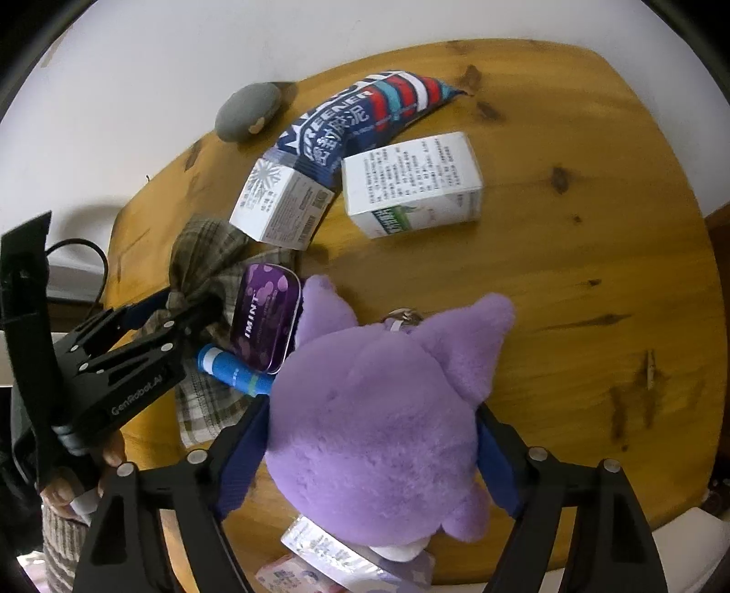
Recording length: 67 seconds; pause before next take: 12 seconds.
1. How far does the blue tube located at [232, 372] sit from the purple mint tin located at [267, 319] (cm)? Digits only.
3.9
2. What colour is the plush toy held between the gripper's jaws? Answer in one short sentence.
The plush toy is purple.
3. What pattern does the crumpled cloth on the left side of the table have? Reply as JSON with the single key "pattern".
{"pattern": "plaid"}
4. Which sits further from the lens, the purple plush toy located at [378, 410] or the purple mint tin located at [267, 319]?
purple mint tin
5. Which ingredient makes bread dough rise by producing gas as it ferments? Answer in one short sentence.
Yeast makes bread dough rise.
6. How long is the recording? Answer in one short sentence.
The recording is 67 seconds long.
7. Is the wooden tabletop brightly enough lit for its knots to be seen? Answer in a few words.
Yes, bright enough
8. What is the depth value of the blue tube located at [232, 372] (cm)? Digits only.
14.9
